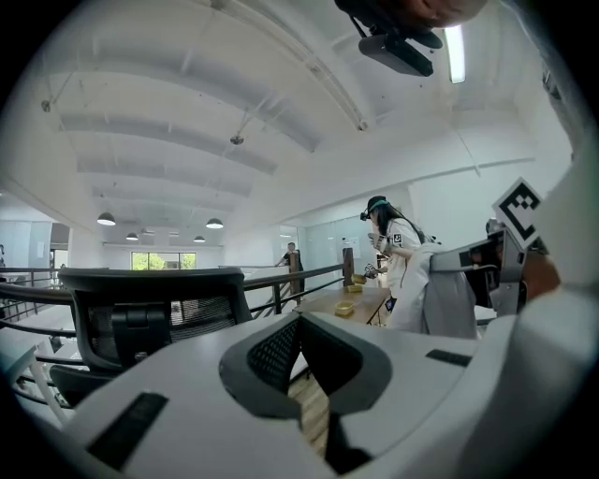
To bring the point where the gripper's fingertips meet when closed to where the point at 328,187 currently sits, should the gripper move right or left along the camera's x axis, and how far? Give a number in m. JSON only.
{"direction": "right", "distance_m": 0.629}

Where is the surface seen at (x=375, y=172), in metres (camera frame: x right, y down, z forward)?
(1.320, -1.164, 2.070)

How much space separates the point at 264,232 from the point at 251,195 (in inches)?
57.61

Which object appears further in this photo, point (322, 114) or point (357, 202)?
point (357, 202)

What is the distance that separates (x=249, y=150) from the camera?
2968 mm

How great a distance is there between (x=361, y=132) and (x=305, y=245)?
4.183m

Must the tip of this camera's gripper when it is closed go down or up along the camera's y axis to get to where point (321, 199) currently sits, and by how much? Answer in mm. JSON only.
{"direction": "up", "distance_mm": 926}

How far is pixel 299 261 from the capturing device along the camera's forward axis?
3.704 m

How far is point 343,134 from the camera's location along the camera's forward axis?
2.433m

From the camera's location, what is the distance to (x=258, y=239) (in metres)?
4.770

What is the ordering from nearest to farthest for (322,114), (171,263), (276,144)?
(322,114)
(276,144)
(171,263)

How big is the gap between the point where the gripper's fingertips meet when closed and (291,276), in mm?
1266

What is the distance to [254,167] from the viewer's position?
3.421 metres

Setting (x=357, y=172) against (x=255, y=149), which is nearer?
(x=357, y=172)

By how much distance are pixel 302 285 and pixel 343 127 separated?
157.76 inches

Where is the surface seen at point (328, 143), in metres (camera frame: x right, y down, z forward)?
(0.666, -2.151, 2.701)

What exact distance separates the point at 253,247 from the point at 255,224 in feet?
3.160

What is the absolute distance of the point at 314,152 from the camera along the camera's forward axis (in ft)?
9.662

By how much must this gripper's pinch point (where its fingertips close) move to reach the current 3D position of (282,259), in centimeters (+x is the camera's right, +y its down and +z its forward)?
(-47.2, 50.0, 405.1)

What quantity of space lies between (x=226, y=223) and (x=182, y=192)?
7.976ft

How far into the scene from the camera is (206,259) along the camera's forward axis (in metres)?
5.602

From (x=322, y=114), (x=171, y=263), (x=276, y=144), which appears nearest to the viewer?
(x=322, y=114)

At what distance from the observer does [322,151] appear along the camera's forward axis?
9.186 feet

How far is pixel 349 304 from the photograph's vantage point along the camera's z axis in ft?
3.556

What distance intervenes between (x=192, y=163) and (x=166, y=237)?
3.641 m

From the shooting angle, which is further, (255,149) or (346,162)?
(255,149)

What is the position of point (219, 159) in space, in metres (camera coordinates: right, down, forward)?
(-2.004, -2.100, 3.047)
